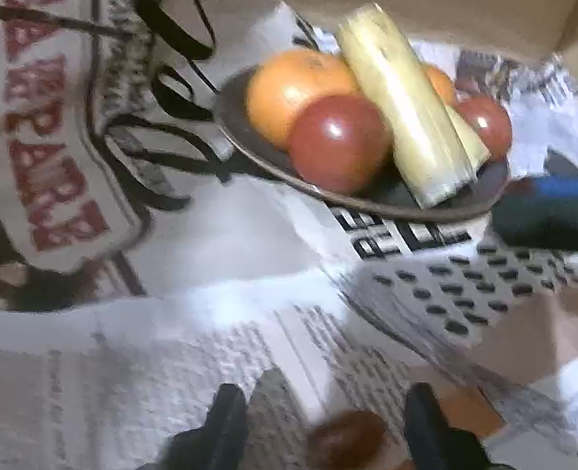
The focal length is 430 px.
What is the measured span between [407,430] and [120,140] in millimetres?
220

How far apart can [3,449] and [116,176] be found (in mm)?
149

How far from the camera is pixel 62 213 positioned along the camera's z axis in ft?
0.622

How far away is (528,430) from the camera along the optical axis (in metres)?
0.130

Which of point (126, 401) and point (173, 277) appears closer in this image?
point (126, 401)

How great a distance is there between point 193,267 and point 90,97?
0.462 feet

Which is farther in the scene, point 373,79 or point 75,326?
point 373,79

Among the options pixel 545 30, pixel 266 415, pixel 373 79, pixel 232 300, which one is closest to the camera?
pixel 266 415

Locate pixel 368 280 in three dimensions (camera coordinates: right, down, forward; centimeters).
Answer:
(3.5, 2.0, 18.7)

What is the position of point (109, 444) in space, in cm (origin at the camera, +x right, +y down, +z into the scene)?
(-5.7, 6.2, 11.0)

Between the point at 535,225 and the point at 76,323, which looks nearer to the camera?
the point at 535,225

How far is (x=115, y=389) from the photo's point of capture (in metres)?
0.127

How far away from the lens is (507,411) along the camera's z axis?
13.7cm

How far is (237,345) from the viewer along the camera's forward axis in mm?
151

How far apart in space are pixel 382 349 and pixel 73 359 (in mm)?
116

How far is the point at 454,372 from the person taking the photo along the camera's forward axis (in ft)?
0.494

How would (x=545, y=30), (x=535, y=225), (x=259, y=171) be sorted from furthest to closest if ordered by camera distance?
(x=545, y=30)
(x=259, y=171)
(x=535, y=225)

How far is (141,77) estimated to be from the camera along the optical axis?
9.80 inches

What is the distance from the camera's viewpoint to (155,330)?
0.150m

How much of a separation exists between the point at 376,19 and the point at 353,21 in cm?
1.1

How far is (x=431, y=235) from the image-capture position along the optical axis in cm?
21.5

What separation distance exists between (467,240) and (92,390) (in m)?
0.194

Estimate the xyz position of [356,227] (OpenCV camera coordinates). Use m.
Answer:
(0.034, -0.004, 0.210)
